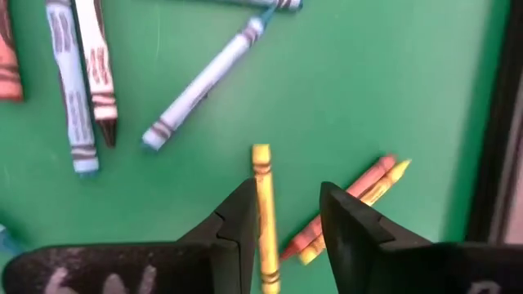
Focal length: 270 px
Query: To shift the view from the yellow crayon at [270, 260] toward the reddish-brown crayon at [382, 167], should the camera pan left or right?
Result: right
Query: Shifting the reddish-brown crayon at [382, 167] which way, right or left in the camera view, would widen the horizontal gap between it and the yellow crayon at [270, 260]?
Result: right
